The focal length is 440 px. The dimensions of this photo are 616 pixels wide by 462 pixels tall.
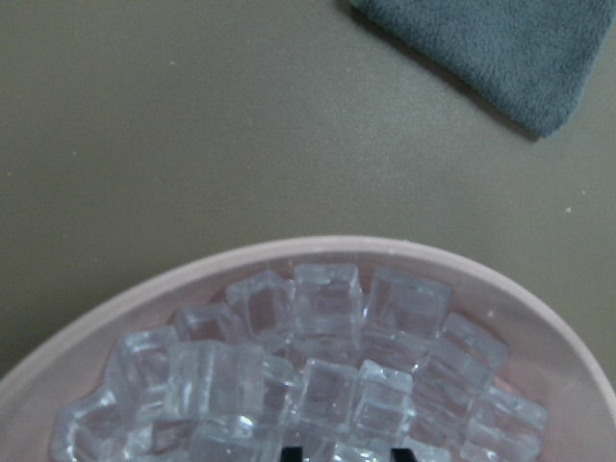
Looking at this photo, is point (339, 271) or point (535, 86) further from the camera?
point (535, 86)

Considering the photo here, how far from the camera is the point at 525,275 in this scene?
0.770ft

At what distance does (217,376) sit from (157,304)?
1.28 inches

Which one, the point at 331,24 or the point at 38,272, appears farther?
the point at 331,24

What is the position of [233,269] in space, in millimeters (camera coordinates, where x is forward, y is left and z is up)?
(158, 27, -14)

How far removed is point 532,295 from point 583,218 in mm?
52

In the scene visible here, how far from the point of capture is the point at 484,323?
0.567ft

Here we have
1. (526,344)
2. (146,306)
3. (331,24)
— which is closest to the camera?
(146,306)

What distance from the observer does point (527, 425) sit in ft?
0.529

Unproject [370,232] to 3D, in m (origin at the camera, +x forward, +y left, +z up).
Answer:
(0.210, -0.029, -0.001)

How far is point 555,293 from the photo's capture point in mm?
241

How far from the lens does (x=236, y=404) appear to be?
146 mm

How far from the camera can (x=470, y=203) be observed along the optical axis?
22.3 centimetres

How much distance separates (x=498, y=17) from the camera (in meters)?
0.207

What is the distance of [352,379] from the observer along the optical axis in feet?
0.504

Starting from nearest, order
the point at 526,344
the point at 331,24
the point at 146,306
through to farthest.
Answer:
the point at 146,306, the point at 526,344, the point at 331,24

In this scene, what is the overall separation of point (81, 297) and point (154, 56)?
103mm

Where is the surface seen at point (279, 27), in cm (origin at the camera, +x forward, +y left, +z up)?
(19.3, 1.3, 8.8)

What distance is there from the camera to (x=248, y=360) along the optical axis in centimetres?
14.8

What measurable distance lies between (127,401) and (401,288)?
3.95 inches

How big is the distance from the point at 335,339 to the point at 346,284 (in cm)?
1.9

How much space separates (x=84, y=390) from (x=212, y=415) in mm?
45

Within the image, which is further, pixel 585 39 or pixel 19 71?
pixel 585 39
